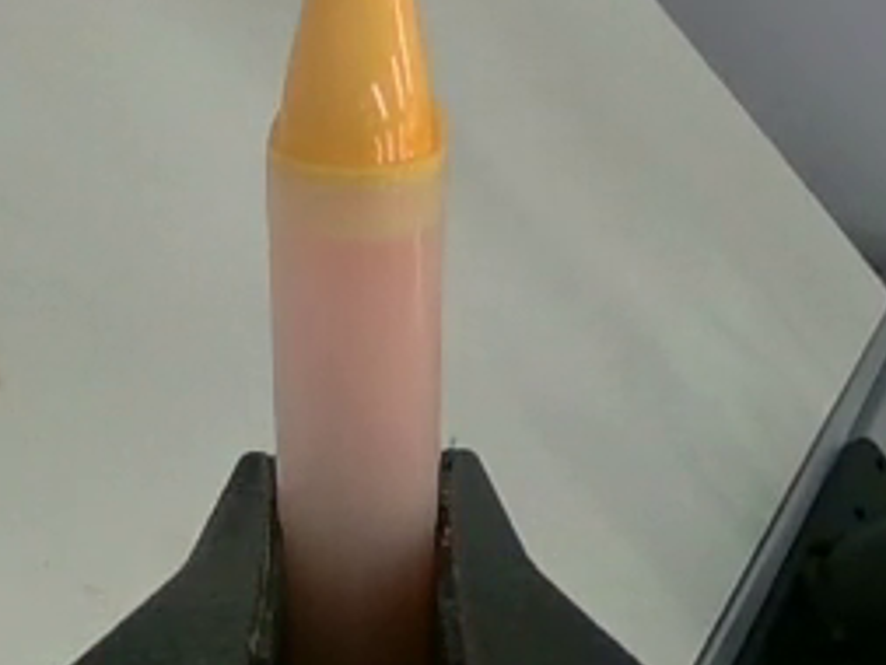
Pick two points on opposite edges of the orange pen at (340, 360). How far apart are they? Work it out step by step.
Physical size ≈ 1.4 cm
Endpoints: (274, 360), (439, 360)
Size in pixels = 439 - 274 = 165 px
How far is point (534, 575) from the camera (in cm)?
10.8
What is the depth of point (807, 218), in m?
0.714
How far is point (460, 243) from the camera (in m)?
0.523
